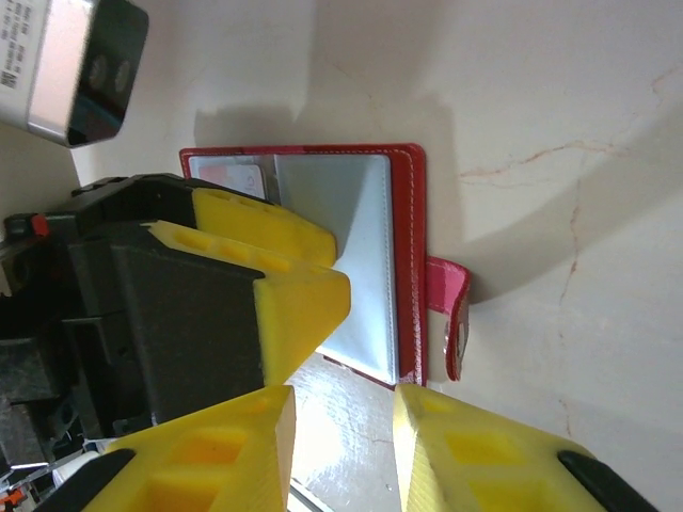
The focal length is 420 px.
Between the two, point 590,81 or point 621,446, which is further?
point 621,446

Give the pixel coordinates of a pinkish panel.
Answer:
[228,178]

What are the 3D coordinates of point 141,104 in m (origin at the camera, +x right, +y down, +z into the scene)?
(-0.129, -0.099, 0.271)

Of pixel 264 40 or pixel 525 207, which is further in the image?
pixel 264 40

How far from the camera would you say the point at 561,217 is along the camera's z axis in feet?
0.39

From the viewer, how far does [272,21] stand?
172mm

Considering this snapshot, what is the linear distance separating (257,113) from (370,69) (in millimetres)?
69

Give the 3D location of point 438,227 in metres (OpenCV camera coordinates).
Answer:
(0.035, -0.010, 0.148)

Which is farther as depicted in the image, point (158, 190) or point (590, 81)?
point (158, 190)

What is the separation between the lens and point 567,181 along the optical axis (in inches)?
4.55

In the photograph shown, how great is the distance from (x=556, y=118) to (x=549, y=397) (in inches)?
3.49

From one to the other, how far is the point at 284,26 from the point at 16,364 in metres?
0.15

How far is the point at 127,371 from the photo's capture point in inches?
4.82

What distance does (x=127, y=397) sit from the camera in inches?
4.95

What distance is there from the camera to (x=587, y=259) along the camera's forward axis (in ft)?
0.39

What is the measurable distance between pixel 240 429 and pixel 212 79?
19.0 centimetres

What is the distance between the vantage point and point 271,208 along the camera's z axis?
0.19 meters

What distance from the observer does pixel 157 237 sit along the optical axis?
0.11 m
